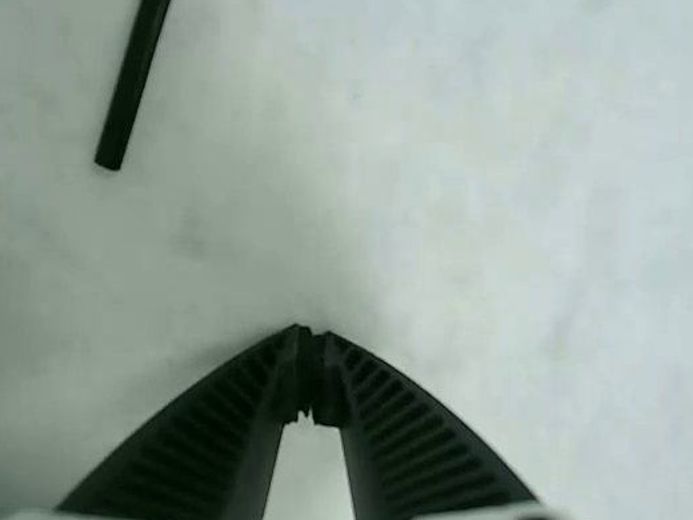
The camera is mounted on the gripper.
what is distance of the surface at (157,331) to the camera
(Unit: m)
0.132 metres

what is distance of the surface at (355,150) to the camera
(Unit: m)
0.129 metres

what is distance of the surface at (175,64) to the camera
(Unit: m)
0.119 metres

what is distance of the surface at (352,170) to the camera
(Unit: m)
0.130 metres

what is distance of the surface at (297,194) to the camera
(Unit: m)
0.130 metres

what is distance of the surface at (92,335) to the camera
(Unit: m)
0.130 metres

